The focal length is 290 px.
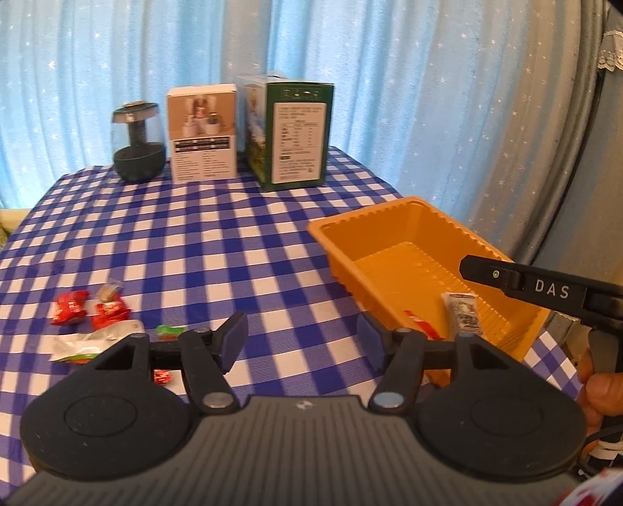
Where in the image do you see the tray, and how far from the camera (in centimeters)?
(393, 222), 41.5 centimeters

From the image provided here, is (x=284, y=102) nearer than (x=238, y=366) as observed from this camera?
No

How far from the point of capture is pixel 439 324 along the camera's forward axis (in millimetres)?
314

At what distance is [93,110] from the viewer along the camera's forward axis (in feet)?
2.226

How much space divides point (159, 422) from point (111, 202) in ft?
1.829

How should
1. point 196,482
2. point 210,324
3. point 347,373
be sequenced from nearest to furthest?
point 196,482 < point 347,373 < point 210,324

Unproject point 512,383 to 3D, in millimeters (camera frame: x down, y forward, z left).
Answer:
(36, 55, -55)

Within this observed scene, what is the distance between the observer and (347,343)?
28.9cm

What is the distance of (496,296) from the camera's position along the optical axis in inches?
12.96

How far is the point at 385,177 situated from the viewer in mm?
917

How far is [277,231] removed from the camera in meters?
0.435

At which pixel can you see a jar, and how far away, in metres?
(138,144), 0.522 metres

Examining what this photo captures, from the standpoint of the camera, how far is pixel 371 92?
777mm

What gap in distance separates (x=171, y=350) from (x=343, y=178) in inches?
22.32

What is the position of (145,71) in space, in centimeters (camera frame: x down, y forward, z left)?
(-49.9, 62.7, 45.0)

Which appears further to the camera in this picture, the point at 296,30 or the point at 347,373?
the point at 296,30

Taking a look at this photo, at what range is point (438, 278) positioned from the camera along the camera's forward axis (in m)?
0.380

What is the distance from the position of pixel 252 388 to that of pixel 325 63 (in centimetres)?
75.2

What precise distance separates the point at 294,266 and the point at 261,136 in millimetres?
249
